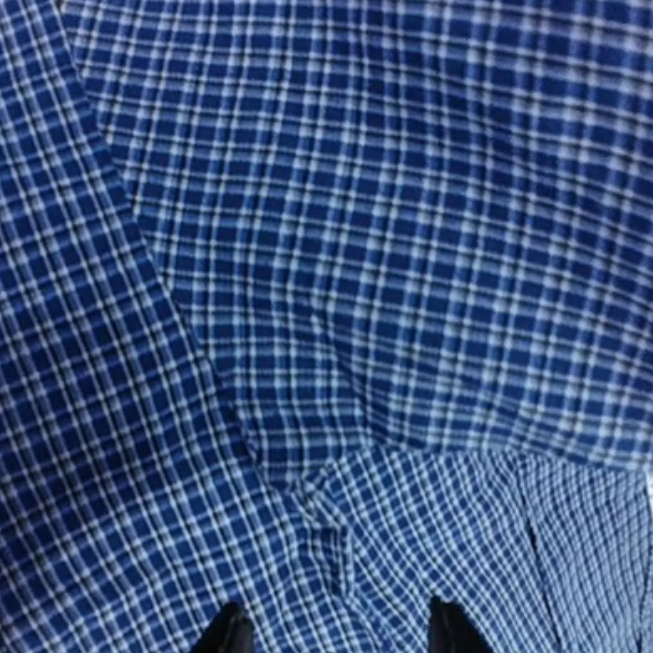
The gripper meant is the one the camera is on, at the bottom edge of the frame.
(1) From the tips of the fingers, how far forward along the approach axis is the cloth located at 223,257? In mm, please. No need to be exact.
Solution: around 54 mm
(2) Give me the side offset to the cloth located at 223,257, measured from the fingertips. In mm, please. No need to be exact.
Solution: left: 26 mm
